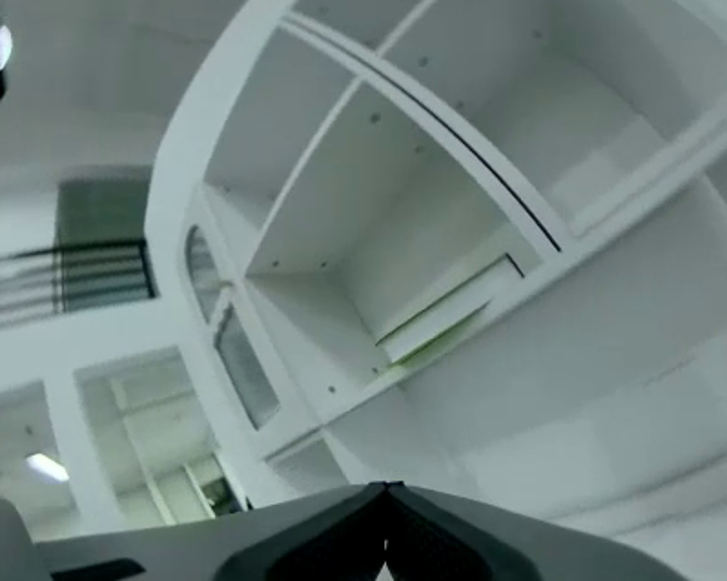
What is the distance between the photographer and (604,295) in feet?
1.079

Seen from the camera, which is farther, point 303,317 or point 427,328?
point 303,317

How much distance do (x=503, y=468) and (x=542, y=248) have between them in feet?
1.530

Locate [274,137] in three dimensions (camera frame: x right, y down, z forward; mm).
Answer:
(-206, -354, 603)

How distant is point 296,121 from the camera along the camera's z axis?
1.948 ft

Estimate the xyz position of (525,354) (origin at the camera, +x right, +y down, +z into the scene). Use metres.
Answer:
(0.273, 0.102, 0.408)

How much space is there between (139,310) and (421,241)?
7.092 ft

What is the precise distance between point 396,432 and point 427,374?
13.3cm

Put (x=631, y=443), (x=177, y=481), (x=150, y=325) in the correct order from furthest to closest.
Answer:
(x=177, y=481) → (x=150, y=325) → (x=631, y=443)

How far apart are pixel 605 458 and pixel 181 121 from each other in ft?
7.140

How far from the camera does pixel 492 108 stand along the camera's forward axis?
1.344 ft

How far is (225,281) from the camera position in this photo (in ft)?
1.632

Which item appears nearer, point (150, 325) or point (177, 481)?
point (150, 325)

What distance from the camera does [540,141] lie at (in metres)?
0.372

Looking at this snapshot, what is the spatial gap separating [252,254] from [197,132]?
1.177m

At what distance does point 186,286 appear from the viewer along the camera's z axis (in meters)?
0.678

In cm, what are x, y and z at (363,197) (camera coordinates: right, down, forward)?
(-0.1, -16.7, 49.3)

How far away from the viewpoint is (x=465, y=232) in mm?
457

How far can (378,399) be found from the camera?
0.499m

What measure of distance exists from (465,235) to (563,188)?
0.580 ft

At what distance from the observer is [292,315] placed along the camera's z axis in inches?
19.75

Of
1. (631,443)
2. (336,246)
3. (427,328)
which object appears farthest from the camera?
(336,246)
